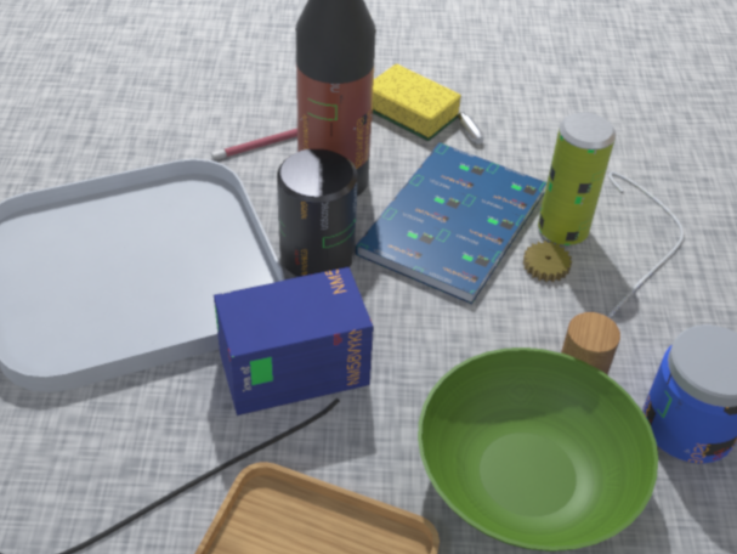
### Please compute the straight-line distance between the can at [317, 212] and pixel [40, 198]. I need it in centimeters.
31.2

### Please compute the straight-line distance between the sponge at [414, 102] and the jar at [703, 394]. I need it in centimeters.
48.9

### Please compute the straight-line distance between pixel [387, 126] and pixel [471, 13]. I need it in centimeters.
26.9

### Please compute the straight-line distance between pixel [627, 372] and pixel [185, 258]. I need it in centimeters.
43.3

